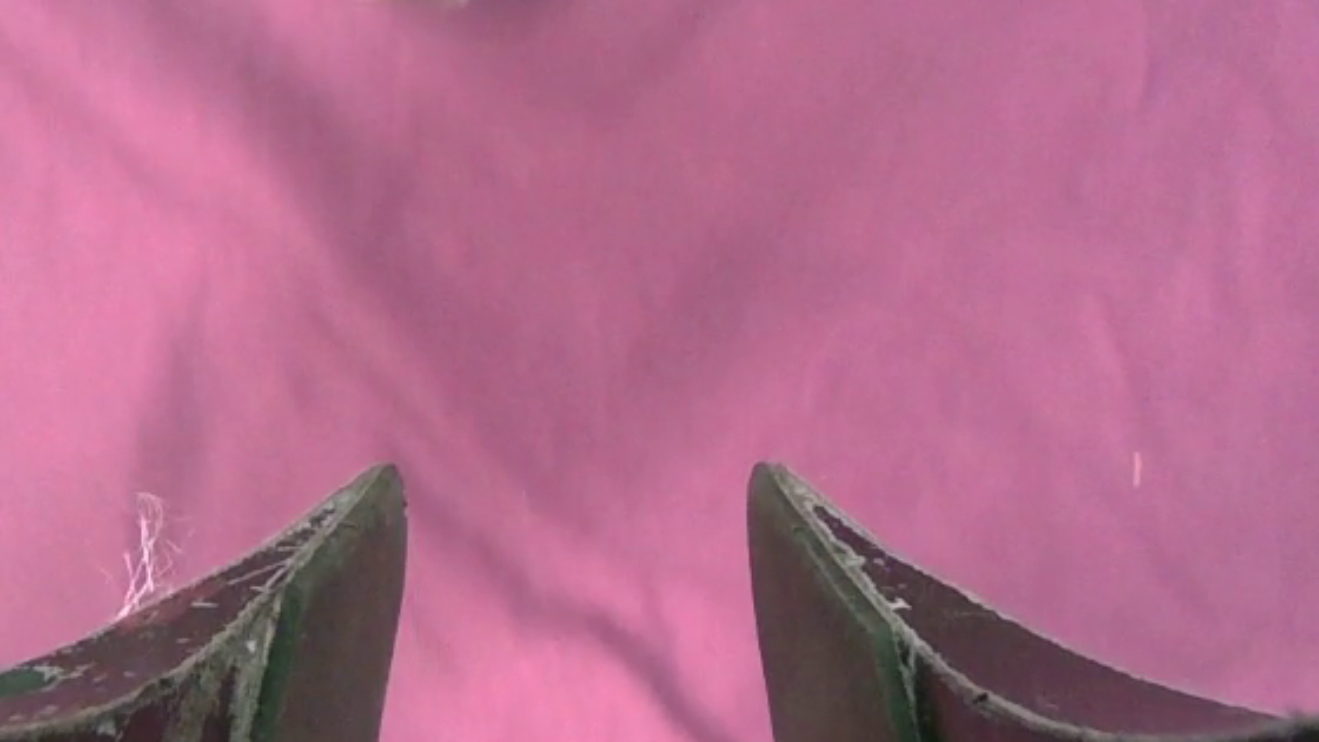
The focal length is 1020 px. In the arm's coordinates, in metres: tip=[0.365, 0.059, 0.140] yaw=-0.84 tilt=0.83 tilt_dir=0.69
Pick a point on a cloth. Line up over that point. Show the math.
Cloth: at (988, 163)
Going straight down, the gripper lands at: (561, 404)
Offset right in the picture ~ 0.110 m
Offset up in the picture ~ 0.064 m
Picture right, in the arm's axes = (cos(yaw), sin(yaw)) = (cos(-0.84), sin(-0.84)) = (0.667, -0.745)
Picture up, in the arm's axes = (-sin(yaw), cos(yaw)) = (0.745, 0.667)
Move = offset right * picture right + offset up * picture up = 0.110 * (0.667, -0.745) + 0.064 * (0.745, 0.667) = (0.121, -0.039) m
Goal = tip + move = (0.365, 0.059) + (0.121, -0.039) = (0.486, 0.020) m
Distance to move = sqrt(0.121**2 + (-0.039)**2) = 0.127 m
Already lined up (within 0.02 m)? 0.127 >= 0.02, so no
